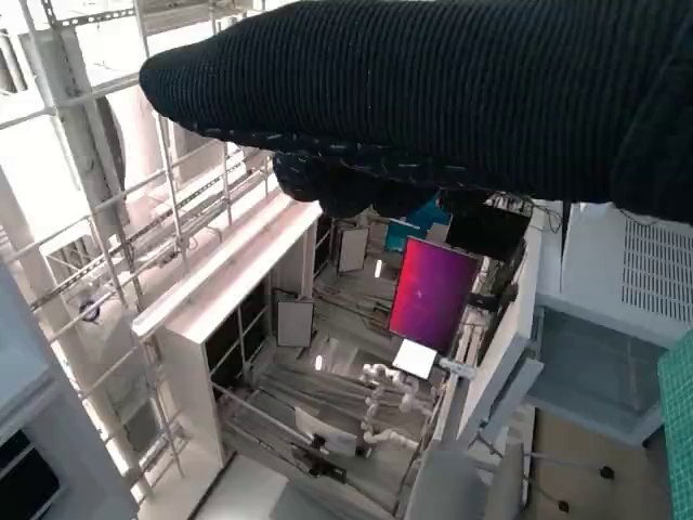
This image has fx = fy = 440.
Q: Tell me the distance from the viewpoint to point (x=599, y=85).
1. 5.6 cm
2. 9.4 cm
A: 1. 5.6 cm
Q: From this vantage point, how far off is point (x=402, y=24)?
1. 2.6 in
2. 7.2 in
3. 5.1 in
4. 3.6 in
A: 1. 2.6 in
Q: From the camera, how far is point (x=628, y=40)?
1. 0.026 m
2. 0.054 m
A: 2. 0.054 m
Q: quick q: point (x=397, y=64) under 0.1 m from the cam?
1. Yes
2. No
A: 1. Yes
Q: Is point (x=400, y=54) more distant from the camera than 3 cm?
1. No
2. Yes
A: 2. Yes
